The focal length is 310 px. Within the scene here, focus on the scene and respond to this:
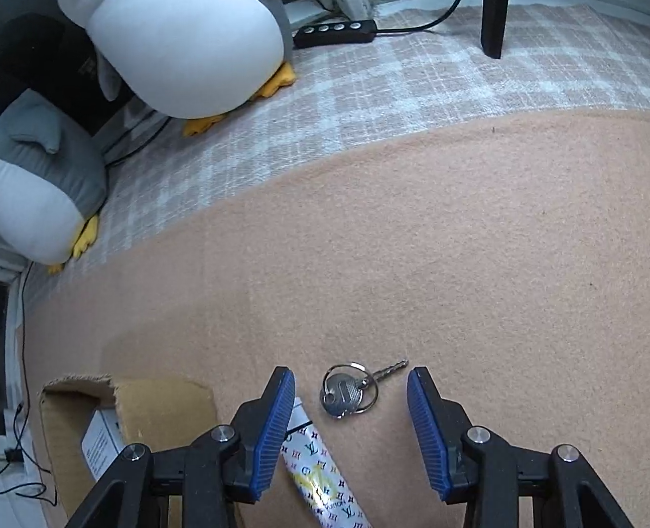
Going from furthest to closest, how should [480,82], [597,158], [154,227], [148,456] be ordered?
[154,227]
[480,82]
[597,158]
[148,456]

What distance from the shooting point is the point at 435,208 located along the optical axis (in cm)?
13.7

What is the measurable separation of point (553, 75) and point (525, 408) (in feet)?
0.655

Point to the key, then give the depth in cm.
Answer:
(346,394), 12.7 cm

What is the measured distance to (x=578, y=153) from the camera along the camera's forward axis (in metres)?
0.115

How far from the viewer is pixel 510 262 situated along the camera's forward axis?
11.8 cm

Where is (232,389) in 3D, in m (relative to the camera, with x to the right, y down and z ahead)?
(-0.051, 0.066, 0.152)

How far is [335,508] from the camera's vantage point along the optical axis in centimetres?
10.6

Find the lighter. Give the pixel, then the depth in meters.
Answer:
(329, 489), 0.110 meters

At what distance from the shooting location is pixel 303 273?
0.154m

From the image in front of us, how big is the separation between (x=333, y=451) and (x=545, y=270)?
5.00 inches

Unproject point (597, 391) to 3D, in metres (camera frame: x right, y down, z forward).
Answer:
(0.117, 0.052, 0.086)

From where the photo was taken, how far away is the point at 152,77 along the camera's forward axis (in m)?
0.158

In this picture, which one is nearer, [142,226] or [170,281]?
[170,281]

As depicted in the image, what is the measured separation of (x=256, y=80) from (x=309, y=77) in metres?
0.039

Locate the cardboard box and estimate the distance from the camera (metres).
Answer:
(168, 399), 0.122 metres

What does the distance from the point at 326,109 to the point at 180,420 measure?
0.642 feet

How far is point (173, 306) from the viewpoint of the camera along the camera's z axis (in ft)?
0.606

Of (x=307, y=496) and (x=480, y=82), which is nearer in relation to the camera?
(x=307, y=496)

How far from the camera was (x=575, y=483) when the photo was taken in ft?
0.134
